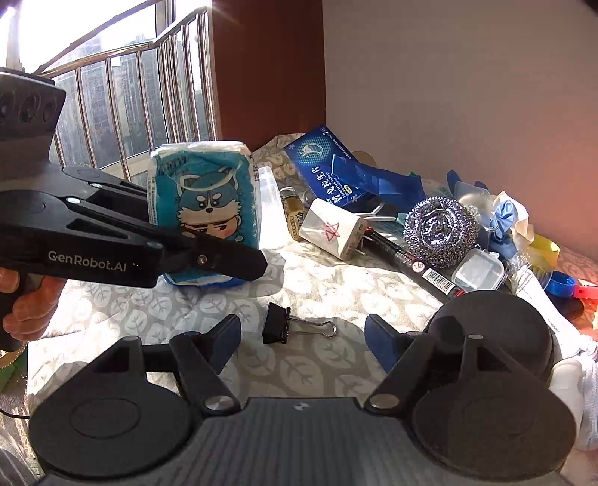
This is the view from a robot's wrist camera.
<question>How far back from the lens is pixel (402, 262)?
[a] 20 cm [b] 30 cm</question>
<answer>[a]</answer>
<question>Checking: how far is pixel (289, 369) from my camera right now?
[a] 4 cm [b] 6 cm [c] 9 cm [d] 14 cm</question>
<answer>[d]</answer>
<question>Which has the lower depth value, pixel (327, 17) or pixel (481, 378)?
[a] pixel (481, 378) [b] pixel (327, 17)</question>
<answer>[a]</answer>
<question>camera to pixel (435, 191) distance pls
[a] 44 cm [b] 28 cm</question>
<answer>[b]</answer>
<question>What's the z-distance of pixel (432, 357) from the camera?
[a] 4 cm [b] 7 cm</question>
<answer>[b]</answer>
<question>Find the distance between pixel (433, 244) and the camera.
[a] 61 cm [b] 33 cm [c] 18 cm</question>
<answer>[c]</answer>
